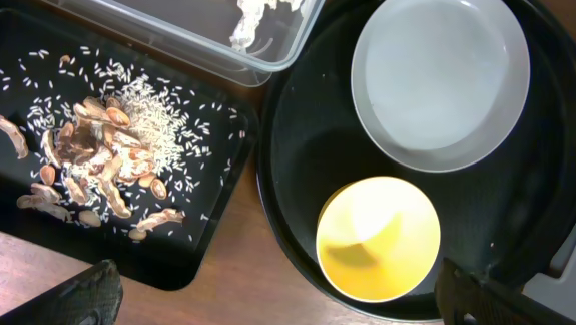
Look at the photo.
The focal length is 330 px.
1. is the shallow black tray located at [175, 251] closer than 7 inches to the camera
No.
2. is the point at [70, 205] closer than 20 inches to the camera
Yes.
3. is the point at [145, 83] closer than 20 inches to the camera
Yes.
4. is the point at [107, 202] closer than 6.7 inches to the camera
No.
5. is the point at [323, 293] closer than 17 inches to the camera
Yes.
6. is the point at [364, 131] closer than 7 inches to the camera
No.
